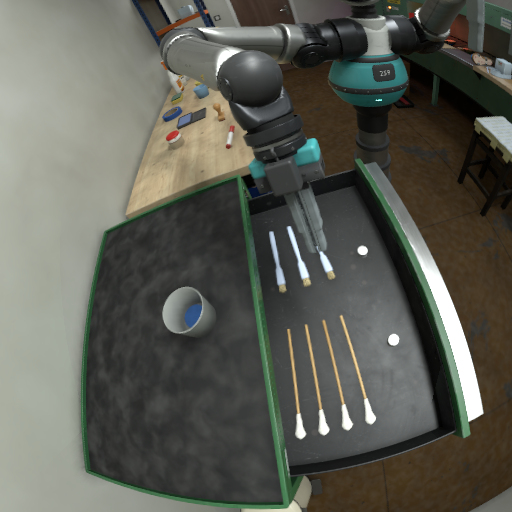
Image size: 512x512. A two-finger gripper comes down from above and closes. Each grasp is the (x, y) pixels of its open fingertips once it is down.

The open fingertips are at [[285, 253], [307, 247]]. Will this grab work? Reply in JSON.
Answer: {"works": true}

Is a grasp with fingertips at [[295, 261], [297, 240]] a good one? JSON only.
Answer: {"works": false, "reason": "slips"}

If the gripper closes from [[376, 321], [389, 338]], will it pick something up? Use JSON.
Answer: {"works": false, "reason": "finger_hits_object"}

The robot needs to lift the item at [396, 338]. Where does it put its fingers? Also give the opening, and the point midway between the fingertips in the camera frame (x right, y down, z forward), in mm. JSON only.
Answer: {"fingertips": [[385, 332], [398, 349]], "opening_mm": 44, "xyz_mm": [257, 161, 406]}

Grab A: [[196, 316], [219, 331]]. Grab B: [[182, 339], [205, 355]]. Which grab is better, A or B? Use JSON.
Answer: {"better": "A", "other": "slips"}

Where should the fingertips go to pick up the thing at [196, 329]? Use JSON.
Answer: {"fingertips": [[196, 343], [214, 299]]}

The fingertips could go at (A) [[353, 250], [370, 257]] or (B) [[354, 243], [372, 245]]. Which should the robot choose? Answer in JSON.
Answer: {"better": "A", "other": "misses"}

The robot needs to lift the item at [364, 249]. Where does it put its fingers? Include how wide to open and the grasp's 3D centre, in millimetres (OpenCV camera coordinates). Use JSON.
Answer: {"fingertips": [[353, 252], [371, 255]], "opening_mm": 42, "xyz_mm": [233, -5, 511]}

